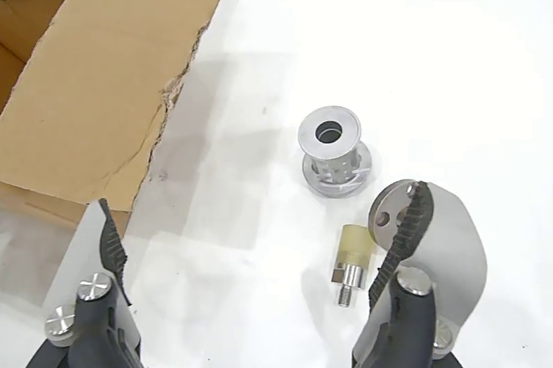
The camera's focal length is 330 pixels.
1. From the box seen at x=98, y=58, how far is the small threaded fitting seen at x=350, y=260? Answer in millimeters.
239 millimeters
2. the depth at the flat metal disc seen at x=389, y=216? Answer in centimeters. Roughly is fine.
24 centimeters
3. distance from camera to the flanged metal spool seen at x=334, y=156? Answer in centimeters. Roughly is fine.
24 centimeters
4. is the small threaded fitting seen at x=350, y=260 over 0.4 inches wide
Yep
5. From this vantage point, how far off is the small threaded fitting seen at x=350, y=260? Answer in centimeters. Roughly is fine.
24 centimeters
